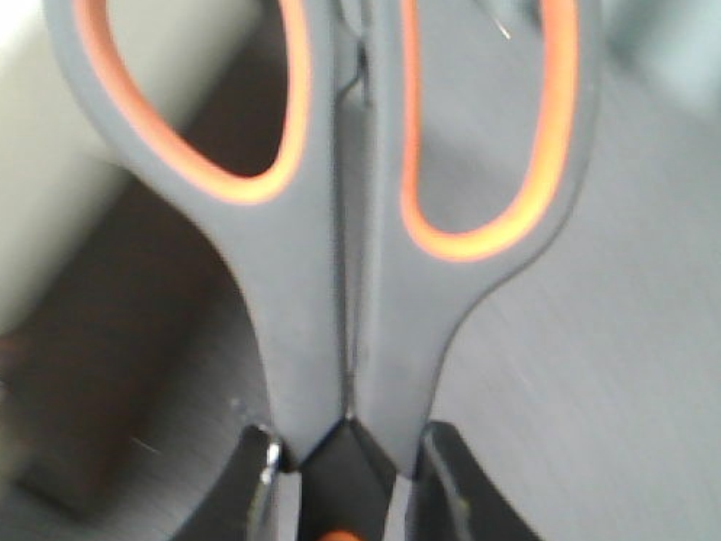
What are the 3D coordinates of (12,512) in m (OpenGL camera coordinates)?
(-0.183, -0.127, -0.370)

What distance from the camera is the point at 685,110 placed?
621 millimetres

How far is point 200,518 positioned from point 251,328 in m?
0.368

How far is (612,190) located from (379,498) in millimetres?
499

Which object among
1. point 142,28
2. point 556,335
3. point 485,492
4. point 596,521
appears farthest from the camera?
point 556,335

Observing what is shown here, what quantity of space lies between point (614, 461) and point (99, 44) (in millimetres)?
428

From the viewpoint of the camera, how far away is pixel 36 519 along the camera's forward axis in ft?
1.215

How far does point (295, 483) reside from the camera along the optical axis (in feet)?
0.472

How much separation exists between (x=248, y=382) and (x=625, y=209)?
0.322 metres

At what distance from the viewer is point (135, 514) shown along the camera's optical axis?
381mm

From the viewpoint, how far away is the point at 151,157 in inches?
3.88

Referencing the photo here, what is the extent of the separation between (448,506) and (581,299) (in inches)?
17.48

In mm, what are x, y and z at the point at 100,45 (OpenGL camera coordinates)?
(-36, 31, -98)

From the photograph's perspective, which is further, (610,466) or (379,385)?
(610,466)

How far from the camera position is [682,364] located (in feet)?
1.621

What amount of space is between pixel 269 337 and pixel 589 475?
388mm

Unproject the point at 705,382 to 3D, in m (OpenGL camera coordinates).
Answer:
(0.234, -0.076, -0.491)

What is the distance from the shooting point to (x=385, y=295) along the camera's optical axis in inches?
4.19

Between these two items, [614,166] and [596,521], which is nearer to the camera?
[596,521]

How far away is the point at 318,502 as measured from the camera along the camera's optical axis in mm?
114

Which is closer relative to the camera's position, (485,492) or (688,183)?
(485,492)

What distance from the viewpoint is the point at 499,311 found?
1.609ft

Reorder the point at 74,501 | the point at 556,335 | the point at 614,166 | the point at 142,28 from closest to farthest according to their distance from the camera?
1. the point at 142,28
2. the point at 74,501
3. the point at 556,335
4. the point at 614,166
